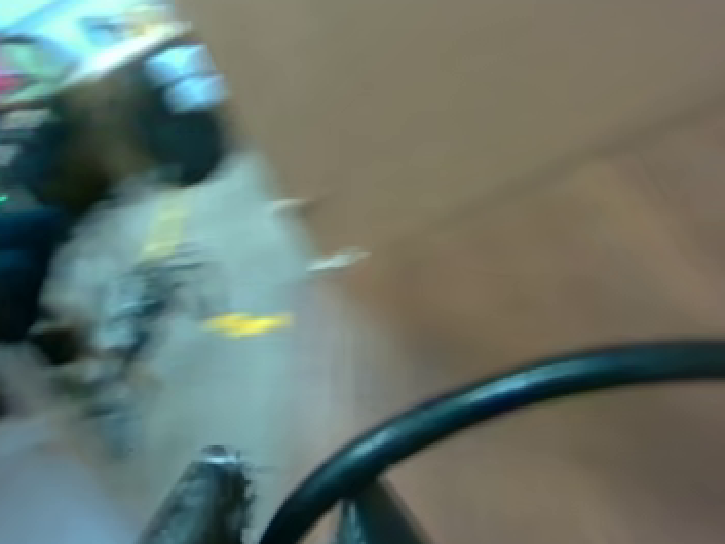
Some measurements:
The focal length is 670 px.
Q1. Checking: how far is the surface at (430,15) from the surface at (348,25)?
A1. 0.087 m.

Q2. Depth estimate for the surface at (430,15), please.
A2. 0.700 m.

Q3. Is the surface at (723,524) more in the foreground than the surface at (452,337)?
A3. Yes.

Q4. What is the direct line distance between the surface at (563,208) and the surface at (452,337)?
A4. 0.208 m.

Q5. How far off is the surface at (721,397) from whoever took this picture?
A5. 0.517 m.

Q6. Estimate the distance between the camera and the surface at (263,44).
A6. 0.695 m.

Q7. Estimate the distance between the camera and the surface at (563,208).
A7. 0.762 m.

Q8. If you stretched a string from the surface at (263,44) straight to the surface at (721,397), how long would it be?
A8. 0.528 m.

